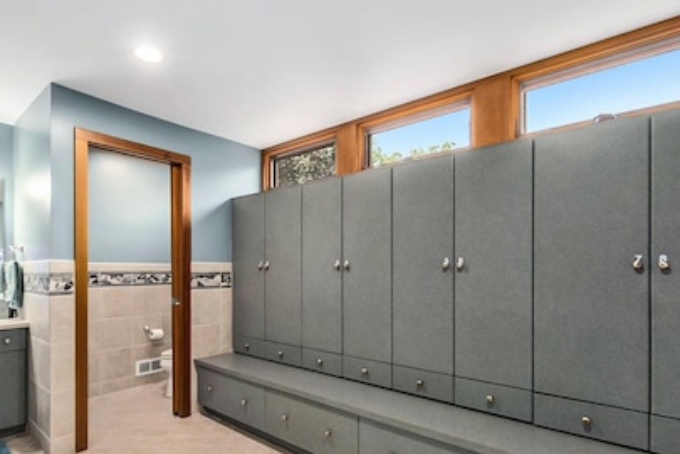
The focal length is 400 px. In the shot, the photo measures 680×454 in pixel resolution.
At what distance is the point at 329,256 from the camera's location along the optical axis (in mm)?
2895

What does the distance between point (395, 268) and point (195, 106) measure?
187 cm

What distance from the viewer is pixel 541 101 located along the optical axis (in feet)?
8.59

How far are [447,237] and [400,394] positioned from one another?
0.99 meters

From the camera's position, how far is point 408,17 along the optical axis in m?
2.13

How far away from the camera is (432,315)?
7.83 ft

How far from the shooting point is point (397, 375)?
248 centimetres

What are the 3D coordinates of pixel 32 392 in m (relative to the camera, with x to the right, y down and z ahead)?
(-2.27, 1.22, 2.61)

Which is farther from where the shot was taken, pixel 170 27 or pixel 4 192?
pixel 4 192

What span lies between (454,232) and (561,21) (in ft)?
3.63

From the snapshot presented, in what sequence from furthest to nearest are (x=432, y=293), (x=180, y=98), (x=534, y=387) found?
(x=180, y=98), (x=432, y=293), (x=534, y=387)

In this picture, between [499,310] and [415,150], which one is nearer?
[499,310]

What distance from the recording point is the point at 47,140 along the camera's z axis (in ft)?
8.44

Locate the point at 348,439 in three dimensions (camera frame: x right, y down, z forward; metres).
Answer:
(0.04, 1.26, 2.23)

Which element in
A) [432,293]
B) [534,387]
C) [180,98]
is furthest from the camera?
[180,98]

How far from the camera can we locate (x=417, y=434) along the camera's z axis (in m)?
1.98

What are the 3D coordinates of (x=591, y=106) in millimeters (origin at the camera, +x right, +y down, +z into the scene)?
(1342, -618, 2451)

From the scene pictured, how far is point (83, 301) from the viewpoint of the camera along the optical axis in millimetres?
2545

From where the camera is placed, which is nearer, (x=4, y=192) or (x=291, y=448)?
(x=291, y=448)

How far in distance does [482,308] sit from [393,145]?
1.50 metres

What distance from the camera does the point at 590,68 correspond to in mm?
2485

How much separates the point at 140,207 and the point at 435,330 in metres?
3.38

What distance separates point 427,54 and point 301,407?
2.24 m
